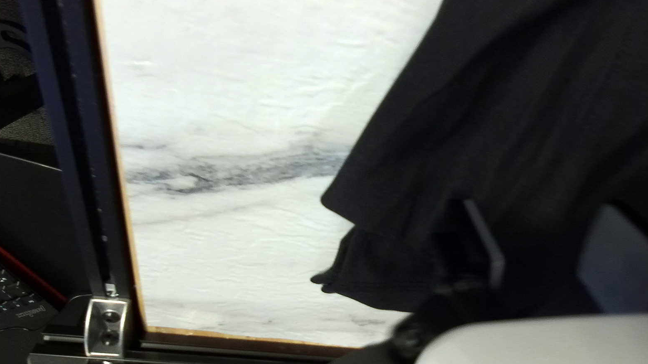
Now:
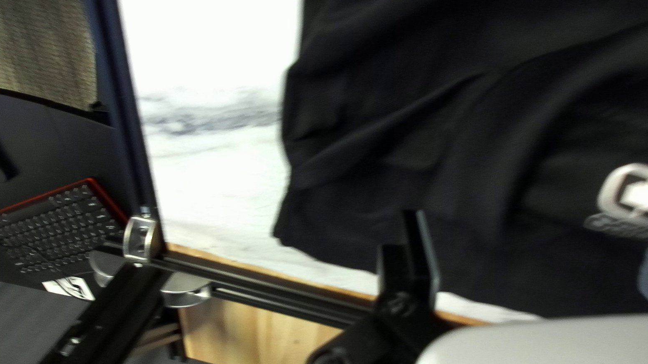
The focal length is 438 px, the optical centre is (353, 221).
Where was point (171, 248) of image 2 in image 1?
[151, 330]
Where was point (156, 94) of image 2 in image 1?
[154, 140]
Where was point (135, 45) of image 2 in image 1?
[125, 67]
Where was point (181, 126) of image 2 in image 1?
[193, 182]
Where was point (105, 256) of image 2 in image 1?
[53, 359]
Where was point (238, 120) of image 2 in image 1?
[287, 170]
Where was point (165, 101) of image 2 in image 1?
[168, 149]
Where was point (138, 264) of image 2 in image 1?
[108, 363]
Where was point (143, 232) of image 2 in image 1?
[110, 317]
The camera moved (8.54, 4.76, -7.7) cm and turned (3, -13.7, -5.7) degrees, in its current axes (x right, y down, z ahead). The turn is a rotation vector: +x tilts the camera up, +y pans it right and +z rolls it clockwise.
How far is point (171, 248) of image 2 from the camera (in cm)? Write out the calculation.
In image 1: (151, 330)
Lens distortion: small
Without the rotation = (151, 330) rotated by (-3, 13.7, 5.7) degrees = (256, 331)
Disparity in x = 256 - 171 = 85 px
Pixels from centre = 256 - 353 = -97 px
Depth = (focal length * move right - pixels from centre * move ahead) / disparity = (438 * 8.54 - (-97) * (-7.7)) / 85 = (3740.52 - 746.9) / 85 = 2993.62 / 85 = 35.2 cm
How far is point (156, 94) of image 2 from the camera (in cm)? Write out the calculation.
In image 1: (154, 140)
Lens distortion: small
Without the rotation = (154, 140) rotated by (-3, 13.7, 5.7) degrees = (278, 156)
Disparity in x = 278 - 156 = 122 px
Pixels from centre = 278 - 353 = -75 px
Depth = (focal length * move right - pixels from centre * move ahead) / disparity = (438 * 8.54 - (-75) * (-7.7)) / 122 = (3740.52 - 577.5) / 122 = 3163.02 / 122 = 25.9 cm
